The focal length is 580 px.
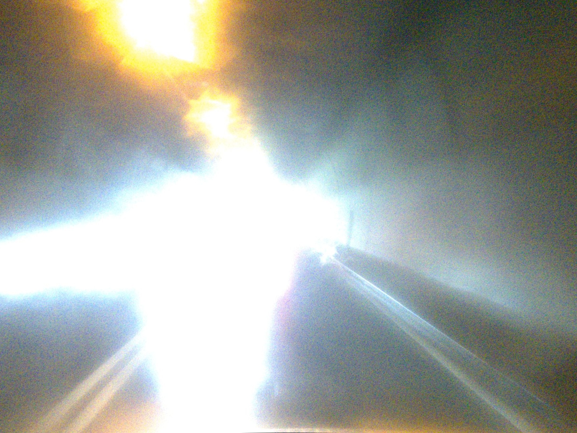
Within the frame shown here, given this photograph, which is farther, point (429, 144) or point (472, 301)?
point (429, 144)

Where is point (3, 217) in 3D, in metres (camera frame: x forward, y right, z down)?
(14.72, -7.22, 0.02)

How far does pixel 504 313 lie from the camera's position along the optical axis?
8131 millimetres

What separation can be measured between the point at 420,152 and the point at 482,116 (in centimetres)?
456

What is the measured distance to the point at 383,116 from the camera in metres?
16.5

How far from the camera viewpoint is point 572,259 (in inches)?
276

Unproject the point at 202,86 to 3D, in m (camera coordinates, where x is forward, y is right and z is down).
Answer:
(15.99, -2.35, -3.40)

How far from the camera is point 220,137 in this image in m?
26.9

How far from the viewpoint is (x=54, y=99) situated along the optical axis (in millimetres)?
16454

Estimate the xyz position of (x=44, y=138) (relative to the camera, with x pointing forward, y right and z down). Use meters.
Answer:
(16.60, -6.98, -2.11)

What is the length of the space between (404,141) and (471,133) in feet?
16.5

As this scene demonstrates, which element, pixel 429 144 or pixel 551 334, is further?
pixel 429 144

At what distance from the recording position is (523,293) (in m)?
8.05

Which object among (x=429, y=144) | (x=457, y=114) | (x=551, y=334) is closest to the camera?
(x=551, y=334)

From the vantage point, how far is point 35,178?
17.1 meters

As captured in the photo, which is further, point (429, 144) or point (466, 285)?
point (429, 144)

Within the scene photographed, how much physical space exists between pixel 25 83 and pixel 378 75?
891 cm

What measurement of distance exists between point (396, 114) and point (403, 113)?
1.36 m

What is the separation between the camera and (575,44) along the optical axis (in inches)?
268

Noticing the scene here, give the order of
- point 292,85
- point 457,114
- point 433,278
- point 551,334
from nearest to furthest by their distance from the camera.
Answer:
point 551,334, point 457,114, point 433,278, point 292,85

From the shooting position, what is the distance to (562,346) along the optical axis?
252 inches

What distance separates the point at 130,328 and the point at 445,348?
396cm

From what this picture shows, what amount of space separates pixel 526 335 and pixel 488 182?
3.37m
